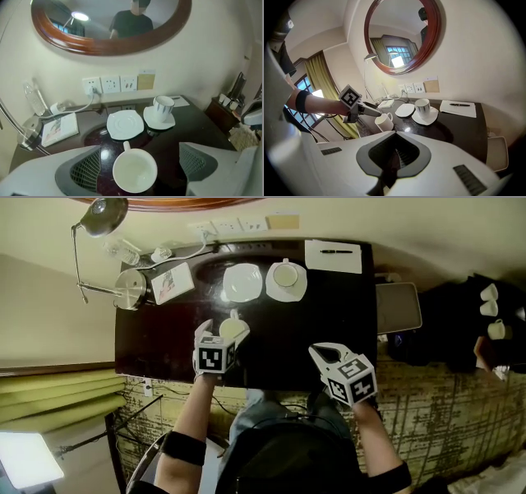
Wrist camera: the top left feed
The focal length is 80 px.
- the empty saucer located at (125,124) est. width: 0.145 m
